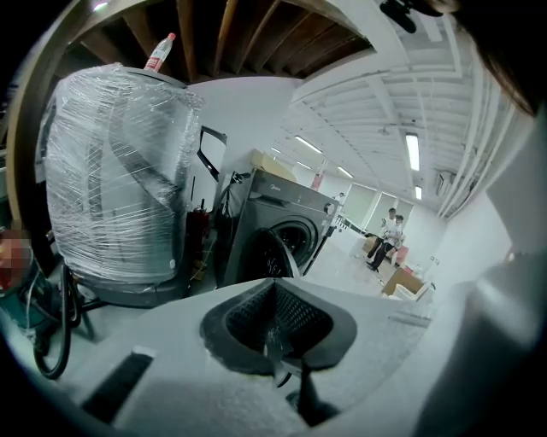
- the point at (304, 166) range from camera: 5.73 meters
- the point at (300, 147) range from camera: 4.85 meters
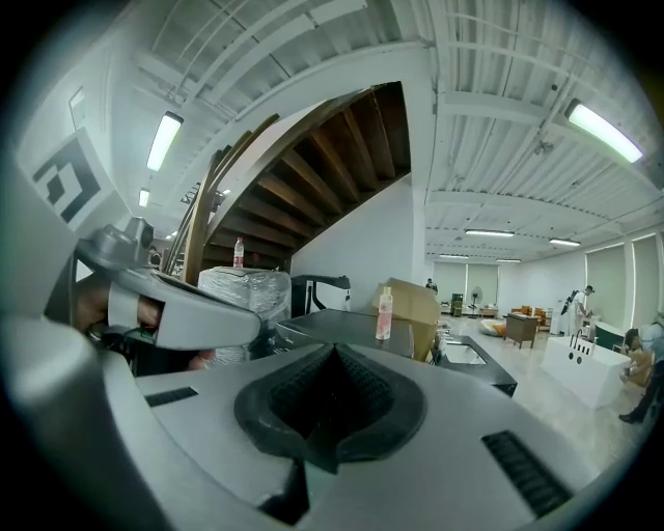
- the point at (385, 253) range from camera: 1.90 meters
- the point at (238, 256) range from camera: 1.03 meters
